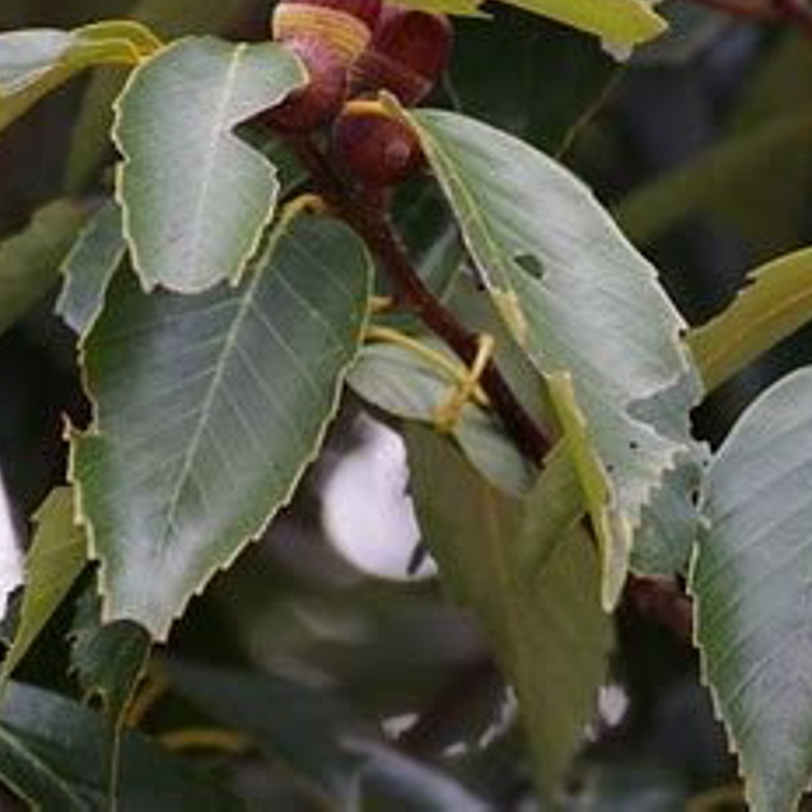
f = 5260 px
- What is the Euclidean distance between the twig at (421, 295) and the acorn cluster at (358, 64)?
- 4.6 centimetres
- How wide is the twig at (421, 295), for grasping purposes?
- 0.4 centimetres
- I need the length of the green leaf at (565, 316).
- 7.4 centimetres
